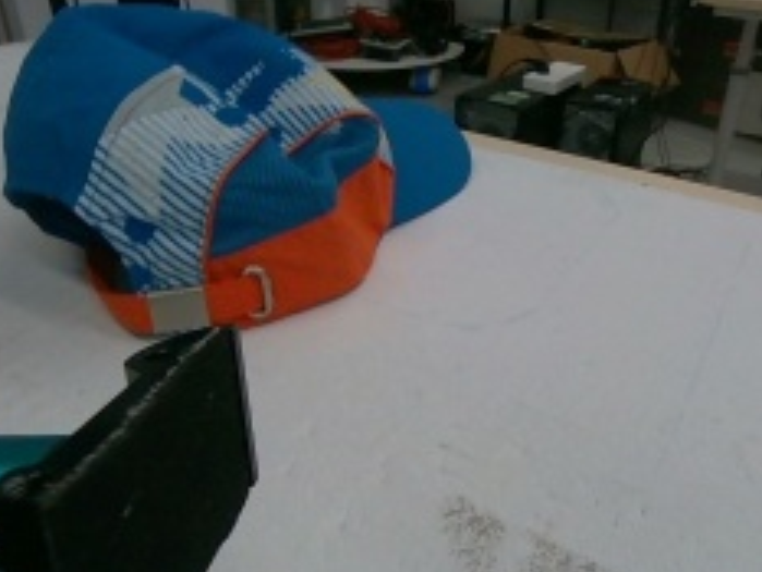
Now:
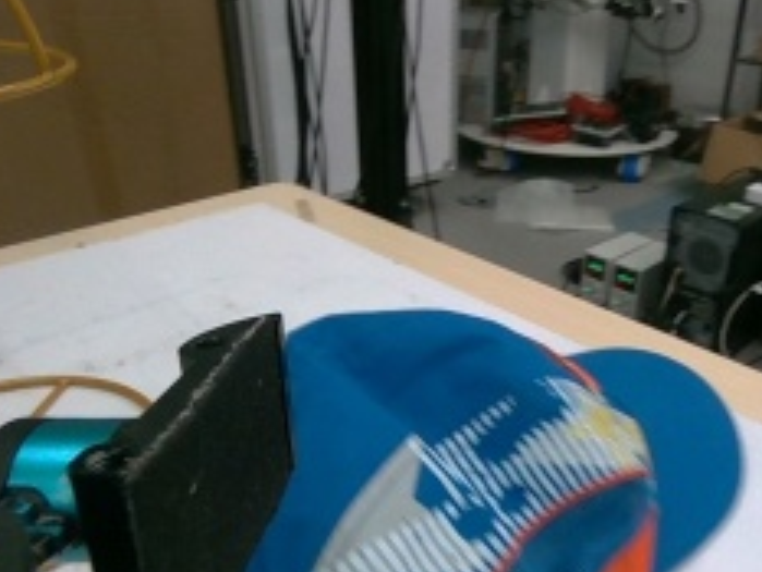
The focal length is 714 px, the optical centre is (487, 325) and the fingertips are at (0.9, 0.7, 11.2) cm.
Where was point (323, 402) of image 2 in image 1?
[97, 43]
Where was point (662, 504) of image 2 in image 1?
[399, 171]
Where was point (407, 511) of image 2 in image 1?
[175, 102]
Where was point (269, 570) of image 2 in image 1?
[65, 144]
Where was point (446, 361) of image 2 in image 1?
[205, 40]
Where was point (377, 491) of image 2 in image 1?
[150, 89]
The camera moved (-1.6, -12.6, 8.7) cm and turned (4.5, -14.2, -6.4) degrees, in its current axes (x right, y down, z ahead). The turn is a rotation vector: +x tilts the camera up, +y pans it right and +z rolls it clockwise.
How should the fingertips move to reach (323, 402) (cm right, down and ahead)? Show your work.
Match in image 1: (97, 43)
Lens distortion: small
Without the rotation = (97, 43) rotated by (-4.5, 14.2, 6.4) degrees = (336, 100)
Shift in y = 100 − 402 = -302 px
Pixels from centre = 100 − 325 = -225 px
Depth = (focal length × move down − pixels from centre × move ahead) / shift = (714 × (-12.6) − (-225) × 8.7) / (-302) = (-8996.4 − (-1957.5)) / (-302) = -7038.9 / (-302) = 23.3 cm
Right of the camera = (x − centre x) × depth / focal length = (323 − 487) × 23.3 / 714 = -5.4 cm
Down from the camera = (y − centre y) × depth / focal length = (402 − 325) × 23.3 / 714 = 2.5 cm
From the fingertips = (right, down, depth) − fingertips = (-5.4, 2.5, 23.3) − (0.9, 0.7, 11.2) = (-6.3, 1.8, 12.1) cm
Is that point where the fingertips would close? no
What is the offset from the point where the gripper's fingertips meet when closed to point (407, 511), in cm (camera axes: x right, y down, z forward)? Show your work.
Match in image 1: (175, 102)
Lens distortion: small
Without the rotation = (175, 102) rotated by (-4.5, 14.2, 6.4) degrees = (394, 154)
Shift in y = 154 − 511 = -357 px
Pixels from centre = 154 − 325 = -171 px
Depth = (focal length × move down − pixels from centre × move ahead) / shift = (714 × (-12.6) − (-171) × 8.7) / (-357) = (-8996.4 − (-1487.7)) / (-357) = -7508.7 / (-357) = 21.0 cm
Right of the camera = (x − centre x) × depth / focal length = (407 − 487) × 21.0 / 714 = -2.4 cm
Down from the camera = (y − centre y) × depth / focal length = (511 − 325) × 21.0 / 714 = 5.5 cm
From the fingertips = (right, down, depth) − fingertips = (-2.4, 5.5, 21.0) − (0.9, 0.7, 11.2) = (-3.3, 4.8, 9.8) cm
Is that point where the fingertips would close? no
